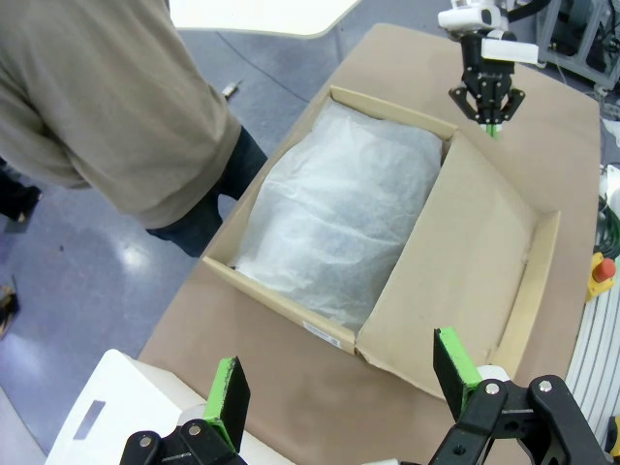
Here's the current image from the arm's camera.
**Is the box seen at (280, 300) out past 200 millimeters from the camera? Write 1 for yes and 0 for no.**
1

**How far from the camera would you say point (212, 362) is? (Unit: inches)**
19 inches

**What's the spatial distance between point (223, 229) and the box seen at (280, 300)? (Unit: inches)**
5 inches

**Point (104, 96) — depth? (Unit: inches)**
18 inches

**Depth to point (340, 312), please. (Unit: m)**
0.41 meters

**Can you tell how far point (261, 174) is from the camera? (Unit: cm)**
48 centimeters

